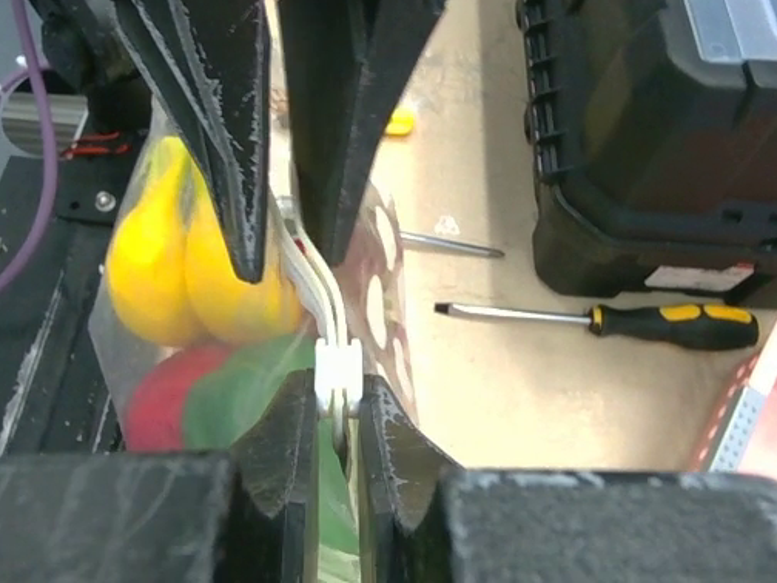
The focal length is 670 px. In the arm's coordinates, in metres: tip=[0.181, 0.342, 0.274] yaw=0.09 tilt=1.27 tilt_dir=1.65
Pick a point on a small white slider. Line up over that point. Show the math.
Small white slider: at (336, 375)
Going straight down, the gripper lands at: (324, 526)
Offset right in the image ≈ -0.001 m
Offset up in the image ≈ -0.001 m
Image right, in the arm's axes = (cos(yaw), sin(yaw)) = (cos(0.09), sin(0.09)) = (0.996, 0.090)
Image up, in the arm's axes = (-sin(yaw), cos(yaw)) = (-0.090, 0.996)
Move = offset right × image right + offset up × image up = -0.001 × (0.996, 0.090) + (-0.001) × (-0.090, 0.996) = (-0.001, -0.001) m
New position = tip + move = (0.181, 0.342) + (-0.001, -0.001) = (0.180, 0.341) m
Distance to move = √((-0.001)² + (-0.001)²) = 0.001 m
Already lined up (within 0.02 m)? 0.001 < 0.02, so yes
